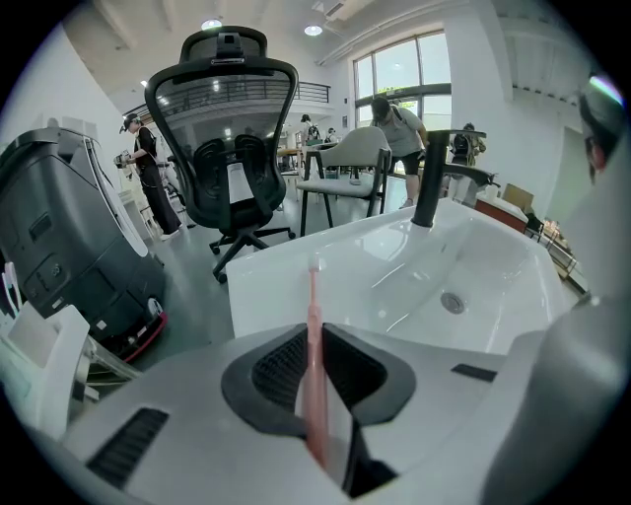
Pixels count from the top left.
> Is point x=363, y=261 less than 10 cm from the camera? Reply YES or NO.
NO
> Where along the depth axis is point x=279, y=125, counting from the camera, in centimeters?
50.6
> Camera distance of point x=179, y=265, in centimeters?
95.1
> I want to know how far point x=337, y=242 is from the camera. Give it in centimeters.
22.0
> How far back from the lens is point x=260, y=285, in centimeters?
15.6
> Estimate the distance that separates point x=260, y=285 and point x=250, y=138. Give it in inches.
25.4
